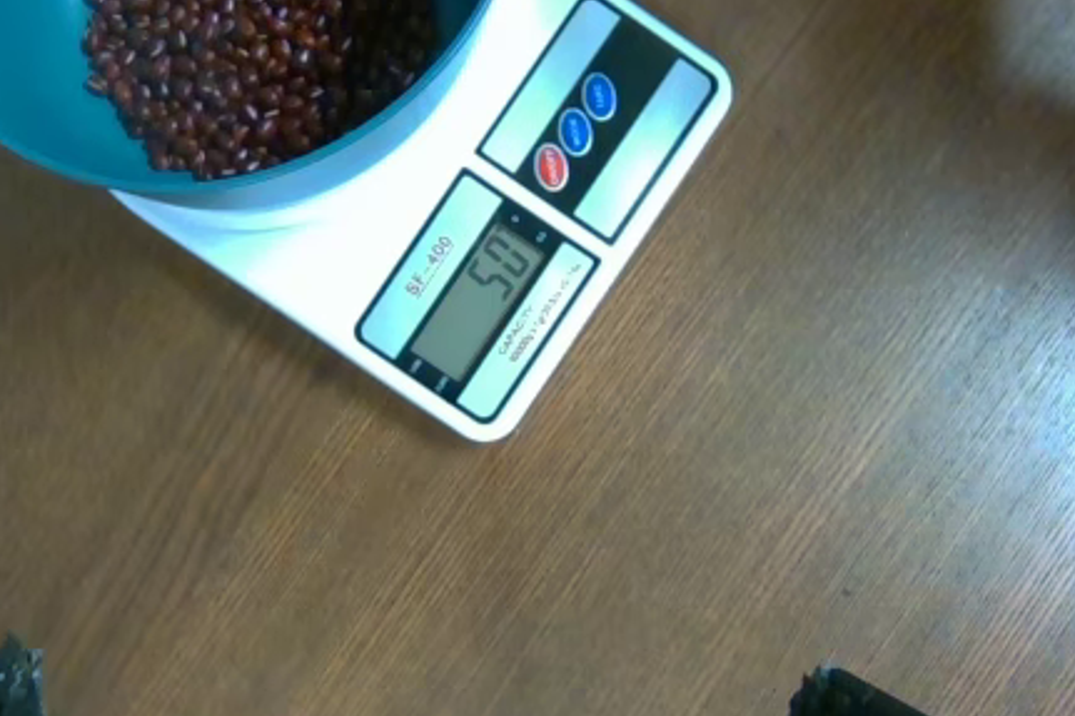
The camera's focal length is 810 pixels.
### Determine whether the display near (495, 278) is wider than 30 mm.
No

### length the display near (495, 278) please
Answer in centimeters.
around 5.2 cm

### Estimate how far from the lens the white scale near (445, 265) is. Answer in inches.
About 10.7 in.

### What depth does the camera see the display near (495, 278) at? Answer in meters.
I'd say 0.271 m.

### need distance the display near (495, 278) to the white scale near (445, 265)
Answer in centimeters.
About 1.7 cm.

